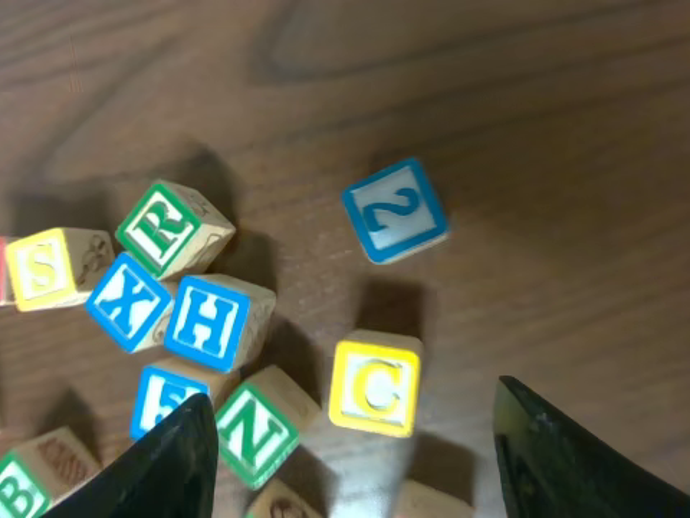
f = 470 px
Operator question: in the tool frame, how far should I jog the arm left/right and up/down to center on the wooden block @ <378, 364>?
Right 1.3 cm, down 3.2 cm
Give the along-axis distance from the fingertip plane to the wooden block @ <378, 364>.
6.2 cm
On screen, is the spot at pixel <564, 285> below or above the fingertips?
Above
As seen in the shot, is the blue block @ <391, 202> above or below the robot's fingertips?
Above
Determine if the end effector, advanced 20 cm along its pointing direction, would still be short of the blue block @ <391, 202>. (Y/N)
N
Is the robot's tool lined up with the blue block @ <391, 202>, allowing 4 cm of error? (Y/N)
Y
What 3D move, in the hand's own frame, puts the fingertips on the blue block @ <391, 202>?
Right 1.8 cm, up 2.0 cm, forward 8.6 cm
